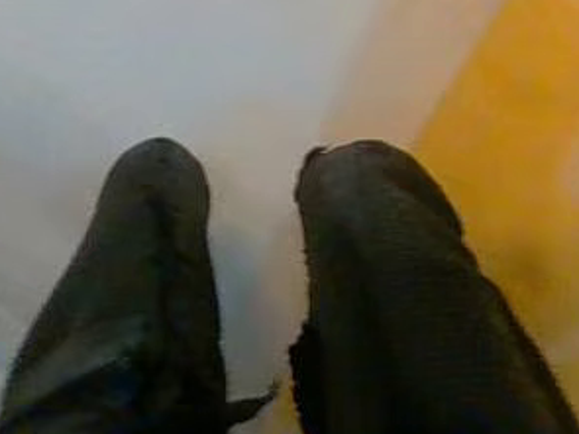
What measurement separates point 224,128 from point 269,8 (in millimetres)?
20

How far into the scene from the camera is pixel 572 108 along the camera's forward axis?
118mm

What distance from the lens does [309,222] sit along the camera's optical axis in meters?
0.088

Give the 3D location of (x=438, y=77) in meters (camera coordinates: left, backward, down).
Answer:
(-0.023, -0.124, -0.021)

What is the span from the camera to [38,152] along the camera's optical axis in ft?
0.423

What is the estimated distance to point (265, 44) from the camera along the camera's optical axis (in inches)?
4.83

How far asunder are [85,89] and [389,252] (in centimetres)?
6.8

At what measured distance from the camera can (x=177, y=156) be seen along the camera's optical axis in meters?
0.096

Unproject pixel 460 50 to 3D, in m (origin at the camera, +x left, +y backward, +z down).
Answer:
(-0.026, -0.123, -0.025)

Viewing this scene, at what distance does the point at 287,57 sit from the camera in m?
0.123

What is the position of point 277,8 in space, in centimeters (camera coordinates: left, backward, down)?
(0.2, -12.2, -3.2)

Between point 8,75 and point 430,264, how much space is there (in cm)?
8.1

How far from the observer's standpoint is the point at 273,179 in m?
0.126

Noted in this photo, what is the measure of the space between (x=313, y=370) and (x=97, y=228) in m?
0.025

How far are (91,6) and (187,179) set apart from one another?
4.5 cm

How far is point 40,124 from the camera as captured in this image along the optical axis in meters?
0.126

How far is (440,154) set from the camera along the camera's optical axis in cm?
12.5
